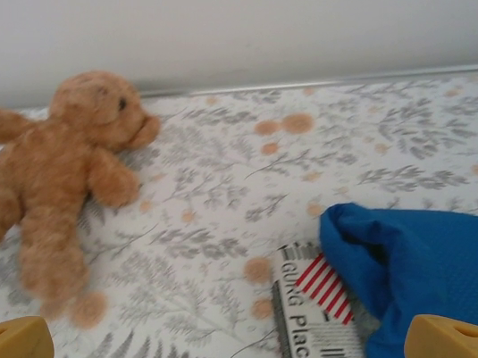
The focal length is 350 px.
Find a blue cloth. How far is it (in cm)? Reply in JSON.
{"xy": [423, 261], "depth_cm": 26.7}
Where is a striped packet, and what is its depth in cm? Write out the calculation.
Location: (320, 341)
Opposite edges: (281, 345), (355, 326)
Span in the image = √((355 − 281)² + (345 − 326)²) = 76 px
True span ≈ 6.1 cm
Distance from the camera = focal length × true span ÷ span in the image = 350 × 6.1 ÷ 76 = 28.1 cm
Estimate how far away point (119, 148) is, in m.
0.458
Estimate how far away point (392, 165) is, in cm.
39.2
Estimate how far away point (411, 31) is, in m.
0.467
